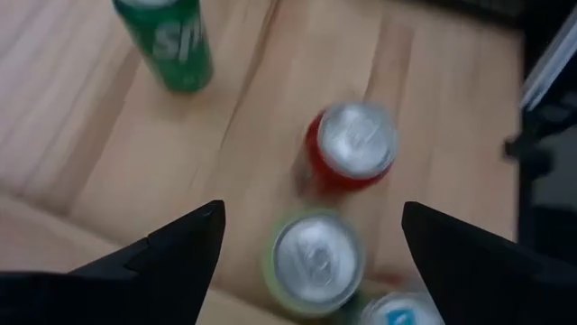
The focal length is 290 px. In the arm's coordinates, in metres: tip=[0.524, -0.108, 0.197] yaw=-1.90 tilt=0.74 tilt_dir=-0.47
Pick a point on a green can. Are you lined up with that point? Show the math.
Green can: at (163, 22)
Spot straight below the gripper: (293, 241)
Offset right in the picture ≈ -0.100 m
Offset up in the picture ≈ 0.162 m
Picture right, in the arm's axes = (cos(yaw), sin(yaw)) = (cos(-1.90), sin(-1.90)) = (-0.323, -0.946)
Picture up, in the arm's axes = (-sin(yaw), cos(yaw)) = (0.946, -0.323)
Move = offset right × picture right + offset up × picture up = -0.100 × (-0.323, -0.946) + 0.162 × (0.946, -0.323) = (0.186, 0.042) m
New position = tip + move = (0.524, -0.108) + (0.186, 0.042) = (0.710, -0.066) m
Length of the move = √(0.186² + 0.042²) = 0.191 m
Lined up (within 0.02 m)? 0.191 ≥ 0.02, so no
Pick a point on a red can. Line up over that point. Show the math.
Red can: at (347, 154)
Spot straight below the gripper: (293, 241)
Offset right in the picture ≈ 0.035 m
Offset up in the picture ≈ 0.055 m
Picture right, in the arm's axes = (cos(yaw), sin(yaw)) = (cos(-1.90), sin(-1.90)) = (-0.323, -0.946)
Picture up, in the arm's axes = (-sin(yaw), cos(yaw)) = (0.946, -0.323)
Move = offset right × picture right + offset up × picture up = 0.035 × (-0.323, -0.946) + 0.055 × (0.946, -0.323) = (0.041, -0.051) m
New position = tip + move = (0.524, -0.108) + (0.041, -0.051) = (0.565, -0.159) m
Length of the move = √(0.041² + (-0.051)²) = 0.065 m
Lined up before moving (within 0.02 m)? 0.065 ≥ 0.02, so no
